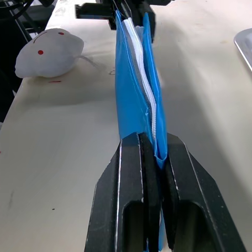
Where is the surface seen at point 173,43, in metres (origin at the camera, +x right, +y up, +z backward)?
(0.070, 0.121, -0.301)

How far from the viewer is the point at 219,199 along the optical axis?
6.1cm

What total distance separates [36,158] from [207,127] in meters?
0.152

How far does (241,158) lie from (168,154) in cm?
11.8

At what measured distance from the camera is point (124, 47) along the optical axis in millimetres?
134

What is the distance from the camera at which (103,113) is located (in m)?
0.210

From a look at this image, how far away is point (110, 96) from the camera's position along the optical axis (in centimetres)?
22.8

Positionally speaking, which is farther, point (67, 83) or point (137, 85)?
point (67, 83)

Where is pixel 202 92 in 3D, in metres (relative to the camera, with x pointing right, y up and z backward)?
(0.081, 0.036, -0.219)

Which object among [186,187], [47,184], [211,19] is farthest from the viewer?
[211,19]

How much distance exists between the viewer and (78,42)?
0.856 feet

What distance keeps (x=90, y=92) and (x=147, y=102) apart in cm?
15.6

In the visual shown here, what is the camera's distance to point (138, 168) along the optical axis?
6.6 centimetres

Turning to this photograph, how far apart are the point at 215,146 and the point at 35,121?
6.79 inches

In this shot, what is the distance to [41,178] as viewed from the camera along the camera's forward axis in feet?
0.542

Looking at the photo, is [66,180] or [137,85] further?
[66,180]

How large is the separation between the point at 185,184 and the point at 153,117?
0.030 meters

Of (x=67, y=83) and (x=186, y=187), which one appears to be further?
(x=67, y=83)

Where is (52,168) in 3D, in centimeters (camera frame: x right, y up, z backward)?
(-6.1, -3.5, -17.1)

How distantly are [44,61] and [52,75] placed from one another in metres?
0.018

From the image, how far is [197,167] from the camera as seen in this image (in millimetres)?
68

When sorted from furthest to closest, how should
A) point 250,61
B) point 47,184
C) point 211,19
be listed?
point 211,19
point 250,61
point 47,184

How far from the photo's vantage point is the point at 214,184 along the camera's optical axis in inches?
2.54
